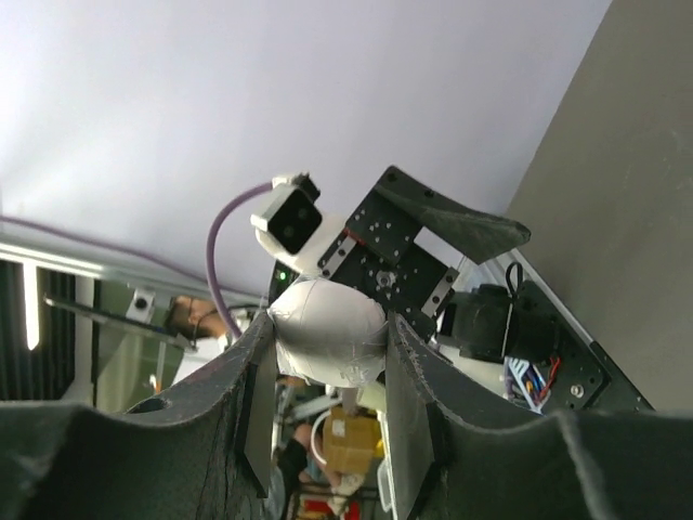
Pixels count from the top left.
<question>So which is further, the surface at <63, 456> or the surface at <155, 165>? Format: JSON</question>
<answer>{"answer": "surface at <155, 165>"}</answer>
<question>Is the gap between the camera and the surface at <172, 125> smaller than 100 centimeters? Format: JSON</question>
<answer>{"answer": true}</answer>
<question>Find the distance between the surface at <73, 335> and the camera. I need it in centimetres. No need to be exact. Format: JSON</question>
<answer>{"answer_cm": 385}</answer>
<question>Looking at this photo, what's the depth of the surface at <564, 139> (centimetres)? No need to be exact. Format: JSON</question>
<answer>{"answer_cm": 60}</answer>
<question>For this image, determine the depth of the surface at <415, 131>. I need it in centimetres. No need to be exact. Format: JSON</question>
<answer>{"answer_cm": 70}</answer>
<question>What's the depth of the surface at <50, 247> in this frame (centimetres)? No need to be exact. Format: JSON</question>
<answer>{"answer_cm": 76}</answer>
